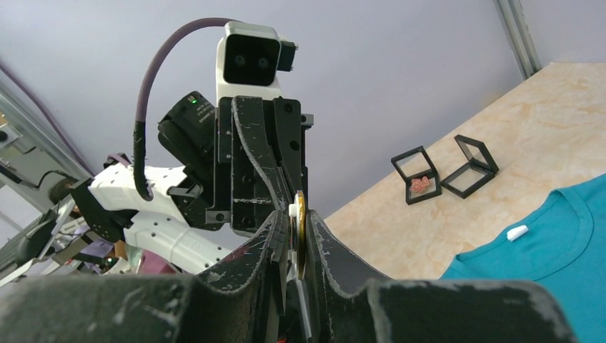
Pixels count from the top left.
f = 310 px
- farther-by pixel (501, 164) vs pixel (209, 289): 0.516 meters
- pixel (56, 139) depth from viewpoint: 0.690 meters
- estimated 3D distance, pixel (209, 289) to pixel (246, 245): 0.061 meters
